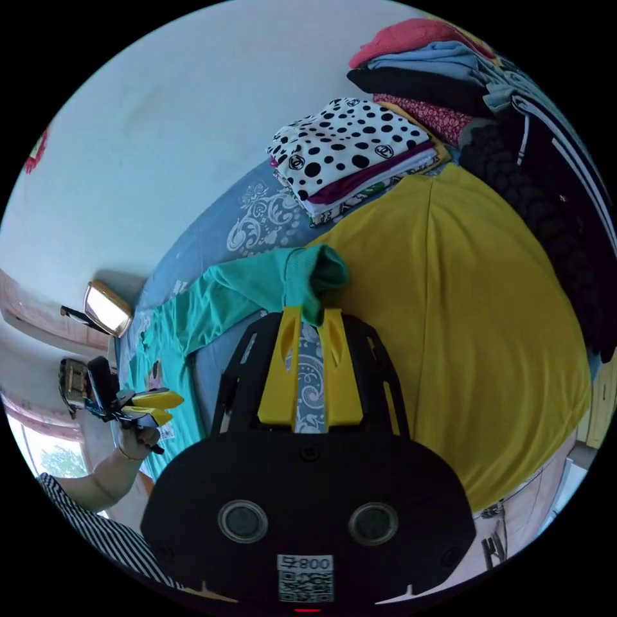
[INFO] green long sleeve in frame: 1.
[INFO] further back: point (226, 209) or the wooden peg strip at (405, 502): No wooden peg strip in this image.
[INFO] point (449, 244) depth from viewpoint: 157 mm.
